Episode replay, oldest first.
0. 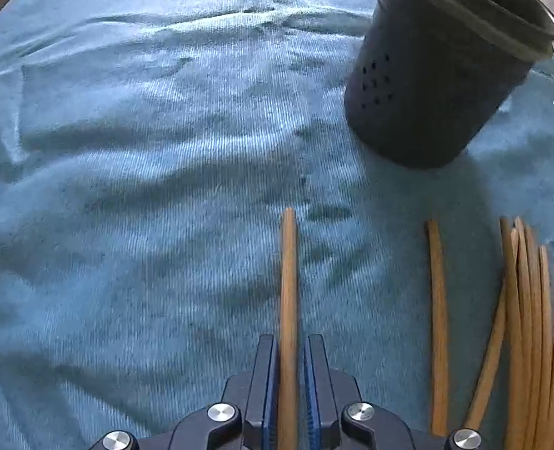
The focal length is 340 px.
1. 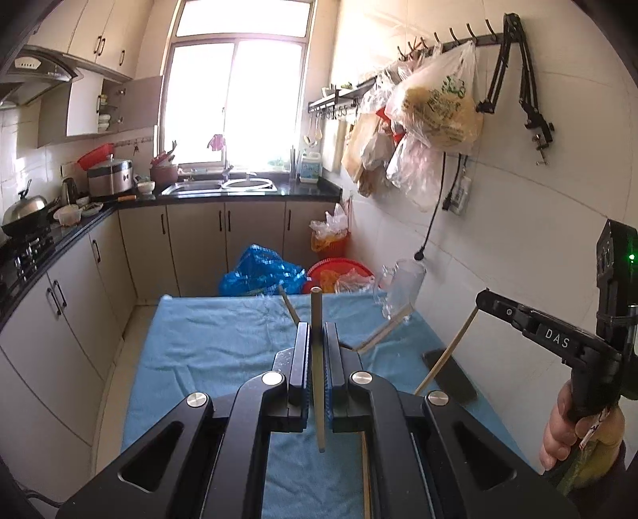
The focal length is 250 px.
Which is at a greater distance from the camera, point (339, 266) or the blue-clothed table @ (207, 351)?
Point (339, 266)
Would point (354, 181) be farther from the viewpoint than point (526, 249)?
Yes
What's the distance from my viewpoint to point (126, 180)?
1.114 m
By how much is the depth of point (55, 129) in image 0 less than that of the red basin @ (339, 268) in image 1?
0.936 m
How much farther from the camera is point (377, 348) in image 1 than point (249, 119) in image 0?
0.352 m
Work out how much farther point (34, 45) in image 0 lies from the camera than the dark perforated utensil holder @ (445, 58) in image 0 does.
0.088 m
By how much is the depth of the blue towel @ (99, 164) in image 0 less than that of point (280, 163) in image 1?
1.683 m
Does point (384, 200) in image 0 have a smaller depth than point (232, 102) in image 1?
Yes
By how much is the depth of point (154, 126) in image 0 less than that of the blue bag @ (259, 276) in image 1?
0.793 m
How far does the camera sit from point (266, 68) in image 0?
0.188 m
